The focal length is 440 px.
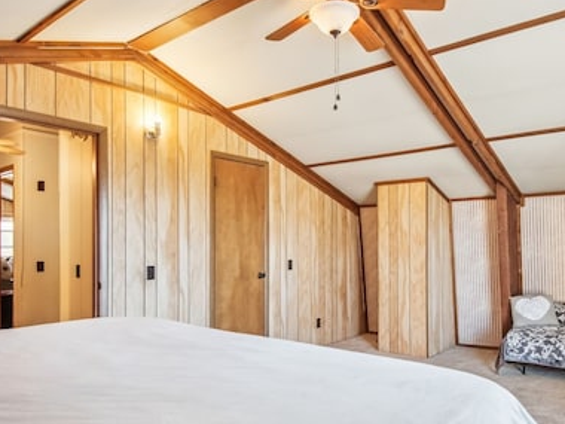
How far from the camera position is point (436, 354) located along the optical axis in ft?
15.4

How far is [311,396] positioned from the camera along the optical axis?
1169mm

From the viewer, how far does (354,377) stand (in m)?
1.32

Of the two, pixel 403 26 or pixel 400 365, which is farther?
pixel 403 26

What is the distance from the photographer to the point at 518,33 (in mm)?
2769

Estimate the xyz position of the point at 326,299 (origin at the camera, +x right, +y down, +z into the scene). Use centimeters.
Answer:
(58, 112, 545)

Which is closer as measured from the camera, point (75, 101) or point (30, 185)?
point (75, 101)

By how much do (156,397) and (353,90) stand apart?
10.2 feet

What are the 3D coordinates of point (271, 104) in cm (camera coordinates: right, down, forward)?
(-8, -100, 427)

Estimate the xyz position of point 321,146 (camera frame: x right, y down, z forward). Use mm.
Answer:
(449, -696, 4759)

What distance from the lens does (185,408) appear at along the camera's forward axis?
3.64 ft

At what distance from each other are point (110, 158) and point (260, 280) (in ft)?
6.22

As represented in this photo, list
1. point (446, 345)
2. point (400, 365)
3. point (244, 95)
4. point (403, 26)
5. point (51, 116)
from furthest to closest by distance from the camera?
point (446, 345) → point (244, 95) → point (51, 116) → point (403, 26) → point (400, 365)

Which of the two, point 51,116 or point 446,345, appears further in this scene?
point 446,345

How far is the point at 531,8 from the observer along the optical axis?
258 cm

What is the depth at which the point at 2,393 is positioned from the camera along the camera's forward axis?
1.27m

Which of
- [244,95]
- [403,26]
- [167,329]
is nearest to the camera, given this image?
[167,329]

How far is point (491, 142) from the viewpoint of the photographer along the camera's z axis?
155 inches

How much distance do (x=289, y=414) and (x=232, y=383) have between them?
31 cm

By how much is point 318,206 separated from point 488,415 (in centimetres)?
442

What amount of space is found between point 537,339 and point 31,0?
454 cm

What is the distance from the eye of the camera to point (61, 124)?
11.5ft

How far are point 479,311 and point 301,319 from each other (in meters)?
2.19
